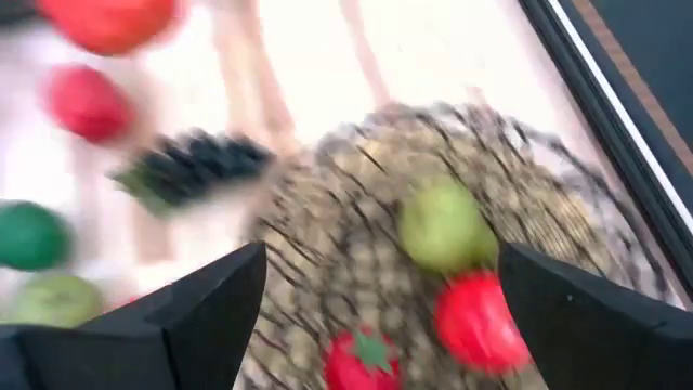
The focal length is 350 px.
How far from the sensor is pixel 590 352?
0.070m

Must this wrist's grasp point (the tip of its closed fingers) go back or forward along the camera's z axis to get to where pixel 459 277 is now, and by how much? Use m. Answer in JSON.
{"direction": "forward", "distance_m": 0.200}

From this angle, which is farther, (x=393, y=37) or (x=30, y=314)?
(x=393, y=37)

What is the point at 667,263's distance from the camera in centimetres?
34.6

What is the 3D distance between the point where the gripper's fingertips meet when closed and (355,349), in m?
0.202

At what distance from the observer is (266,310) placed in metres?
0.356

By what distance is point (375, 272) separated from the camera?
1.180 feet

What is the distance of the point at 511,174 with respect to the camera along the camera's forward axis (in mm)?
358

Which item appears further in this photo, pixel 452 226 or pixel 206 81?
pixel 206 81

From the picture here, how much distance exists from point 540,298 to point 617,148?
0.384 m

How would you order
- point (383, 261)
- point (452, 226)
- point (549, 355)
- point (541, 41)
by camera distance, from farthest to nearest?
point (541, 41) > point (383, 261) > point (452, 226) > point (549, 355)

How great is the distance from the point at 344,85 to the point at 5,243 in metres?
0.399

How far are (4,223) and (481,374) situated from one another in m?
0.497

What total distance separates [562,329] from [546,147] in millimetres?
366

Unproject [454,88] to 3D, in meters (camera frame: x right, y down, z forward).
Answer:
(0.127, -0.133, 0.424)

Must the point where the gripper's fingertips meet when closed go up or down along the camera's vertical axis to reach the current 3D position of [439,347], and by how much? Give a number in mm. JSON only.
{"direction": "down", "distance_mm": 124}

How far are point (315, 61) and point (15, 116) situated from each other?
40.7cm

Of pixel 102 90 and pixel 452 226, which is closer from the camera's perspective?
pixel 452 226

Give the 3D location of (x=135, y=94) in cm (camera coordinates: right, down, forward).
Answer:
(-28.2, -13.6, 45.7)

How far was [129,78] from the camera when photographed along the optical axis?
46.5 cm

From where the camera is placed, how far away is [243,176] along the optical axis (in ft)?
1.303

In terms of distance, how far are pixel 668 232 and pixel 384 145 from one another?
29.8 centimetres

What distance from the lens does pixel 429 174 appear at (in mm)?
391

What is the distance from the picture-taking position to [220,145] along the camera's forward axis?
1.273 feet

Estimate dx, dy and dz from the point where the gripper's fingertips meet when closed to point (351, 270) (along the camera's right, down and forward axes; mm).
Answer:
(-9, 57, 254)

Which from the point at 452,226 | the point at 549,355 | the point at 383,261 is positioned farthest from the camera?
the point at 383,261

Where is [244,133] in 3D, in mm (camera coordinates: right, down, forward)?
(-129, -78, 428)
